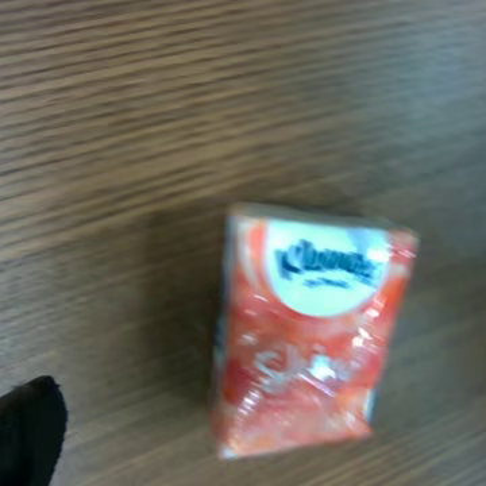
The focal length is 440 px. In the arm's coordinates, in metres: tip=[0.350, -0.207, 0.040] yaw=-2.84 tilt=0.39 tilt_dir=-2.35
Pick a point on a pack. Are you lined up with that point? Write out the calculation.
Pack: at (309, 328)
Going straight down, the gripper lands at: (244, 341)
Gap right in the image ≈ 0.018 m
Gap up in the image ≈ 0.003 m
Image right, in the arm's axes = (cos(yaw), sin(yaw)) = (cos(-2.84), sin(-2.84)) = (-0.955, -0.297)
Image up, in the arm's axes = (-sin(yaw), cos(yaw)) = (0.297, -0.955)
Move = gap right · image right + gap up · image up = 0.018 · (-0.955, -0.297) + 0.003 · (0.297, -0.955) = (-0.016, -0.008) m
Target = tip + move = (0.350, -0.207) + (-0.016, -0.008) = (0.334, -0.215) m
Length of the move = √((-0.016)² + (-0.008)²) = 0.018 m
Lined up (within 0.02 m)? 0.018 < 0.02, so yes
